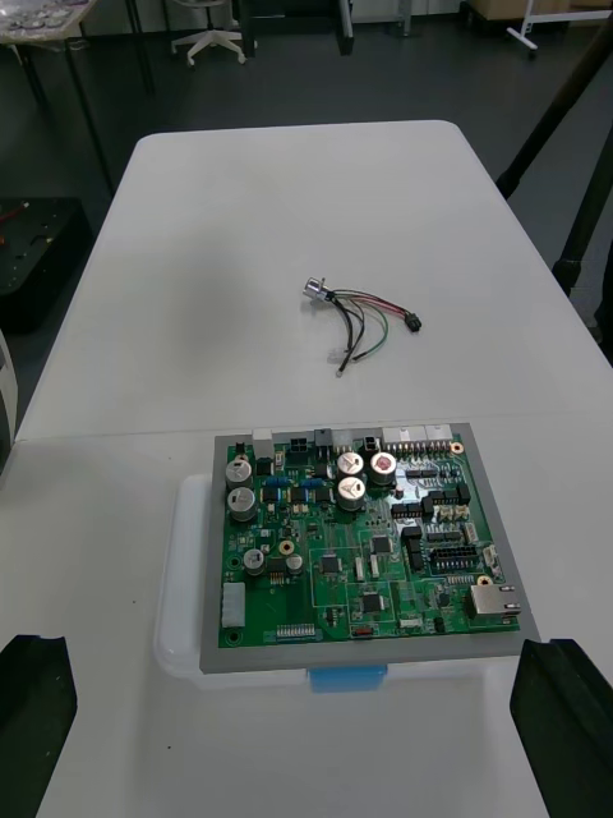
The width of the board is 6.8 in.
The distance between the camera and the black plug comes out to 26.5 in.
